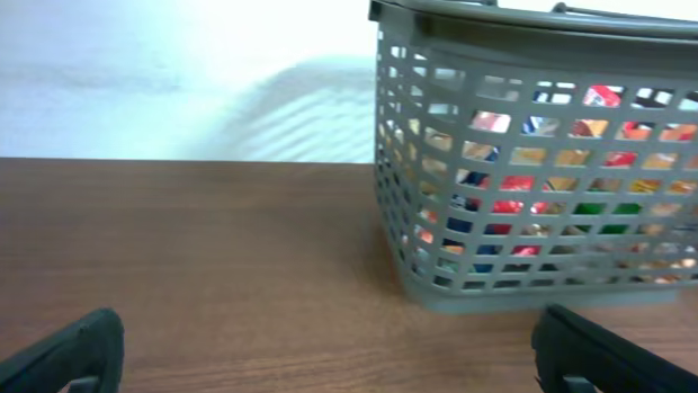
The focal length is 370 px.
| range to the point at (585, 346) | 76 millimeters |
| further back: the point at (618, 250) or the point at (563, 59) | The point at (618, 250) |
| the point at (65, 126) camera depth | 561 millimeters |
